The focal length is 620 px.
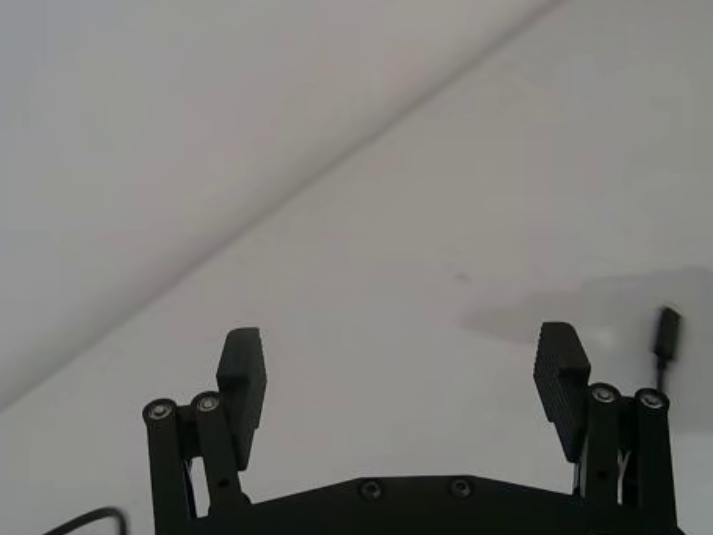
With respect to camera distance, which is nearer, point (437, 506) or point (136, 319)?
point (437, 506)

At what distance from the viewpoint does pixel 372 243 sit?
1.534ft

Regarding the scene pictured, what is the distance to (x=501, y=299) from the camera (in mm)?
378

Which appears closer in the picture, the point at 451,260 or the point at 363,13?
the point at 451,260

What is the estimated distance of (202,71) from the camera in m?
0.476

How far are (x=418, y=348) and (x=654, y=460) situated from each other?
0.241 metres

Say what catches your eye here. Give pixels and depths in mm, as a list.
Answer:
- plug (666, 333): 312 mm

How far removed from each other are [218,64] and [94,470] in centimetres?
30.6

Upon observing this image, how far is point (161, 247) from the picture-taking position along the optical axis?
478mm

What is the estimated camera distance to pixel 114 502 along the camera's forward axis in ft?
1.166

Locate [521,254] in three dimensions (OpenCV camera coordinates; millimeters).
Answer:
(109, -9, 402)

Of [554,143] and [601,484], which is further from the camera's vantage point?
[554,143]

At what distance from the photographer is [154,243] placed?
0.472 meters

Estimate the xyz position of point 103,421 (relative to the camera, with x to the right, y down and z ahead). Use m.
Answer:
(-0.167, 0.102, 0.406)

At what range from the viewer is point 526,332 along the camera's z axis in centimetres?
35.2

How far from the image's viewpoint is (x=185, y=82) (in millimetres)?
466

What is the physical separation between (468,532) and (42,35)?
398mm

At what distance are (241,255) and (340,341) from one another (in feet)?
0.477
